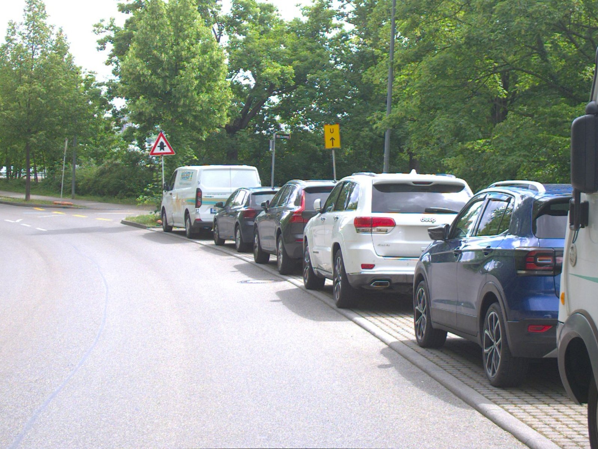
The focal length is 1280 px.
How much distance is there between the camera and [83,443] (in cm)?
810

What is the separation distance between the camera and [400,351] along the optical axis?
12.6m

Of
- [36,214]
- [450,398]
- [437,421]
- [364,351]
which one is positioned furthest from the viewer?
[36,214]

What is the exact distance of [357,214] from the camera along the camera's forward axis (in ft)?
54.0

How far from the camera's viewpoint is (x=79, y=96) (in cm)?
5812

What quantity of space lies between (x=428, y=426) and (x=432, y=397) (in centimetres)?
119

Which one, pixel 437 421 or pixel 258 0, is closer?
pixel 437 421

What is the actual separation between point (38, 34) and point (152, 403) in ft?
169

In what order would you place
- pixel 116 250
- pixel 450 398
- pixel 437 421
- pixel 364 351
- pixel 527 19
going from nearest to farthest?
1. pixel 437 421
2. pixel 450 398
3. pixel 364 351
4. pixel 527 19
5. pixel 116 250

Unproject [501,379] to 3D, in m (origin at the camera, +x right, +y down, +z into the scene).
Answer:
(1.55, 1.18, 9.83)

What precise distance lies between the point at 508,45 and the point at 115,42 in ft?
136

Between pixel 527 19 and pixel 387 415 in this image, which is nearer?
pixel 387 415

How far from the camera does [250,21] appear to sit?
59.2 metres

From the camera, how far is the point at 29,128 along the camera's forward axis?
194 ft

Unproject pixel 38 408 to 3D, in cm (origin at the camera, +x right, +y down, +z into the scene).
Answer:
(-193, 135, 946)

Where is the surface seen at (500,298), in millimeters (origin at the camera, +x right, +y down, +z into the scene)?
(1547, 565, 9874)

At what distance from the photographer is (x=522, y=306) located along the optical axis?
933 cm

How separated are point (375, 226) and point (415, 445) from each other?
7824 mm

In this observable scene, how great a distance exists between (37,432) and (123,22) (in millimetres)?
56901

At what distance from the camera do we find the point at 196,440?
8.17 m

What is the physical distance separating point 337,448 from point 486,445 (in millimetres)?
924

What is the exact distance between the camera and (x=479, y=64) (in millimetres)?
28378

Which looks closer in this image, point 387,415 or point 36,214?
point 387,415
